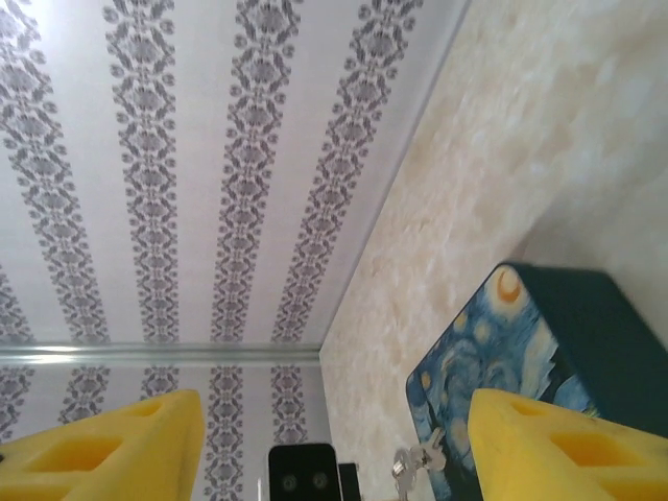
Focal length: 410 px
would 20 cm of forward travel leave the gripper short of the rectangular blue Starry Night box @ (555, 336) No
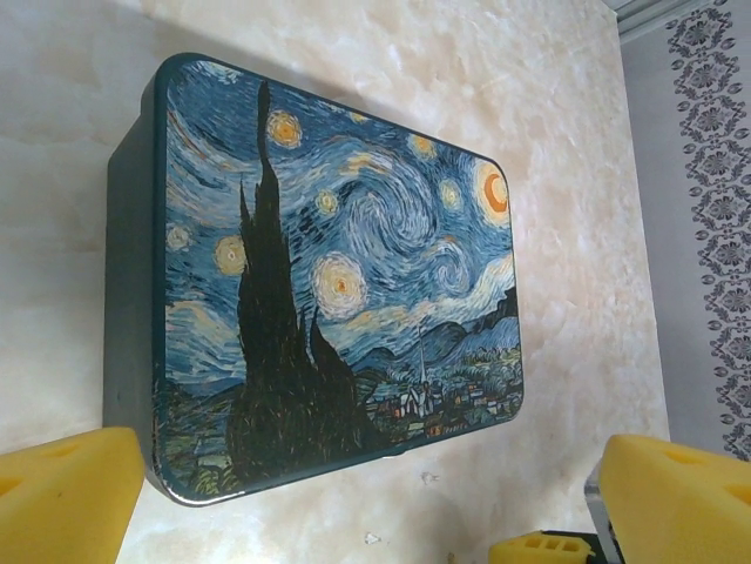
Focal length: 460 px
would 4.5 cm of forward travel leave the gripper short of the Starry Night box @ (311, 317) Yes
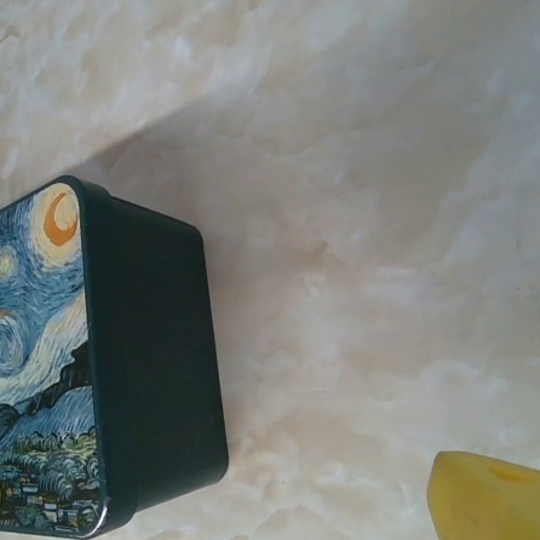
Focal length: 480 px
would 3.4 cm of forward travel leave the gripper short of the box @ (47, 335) Yes
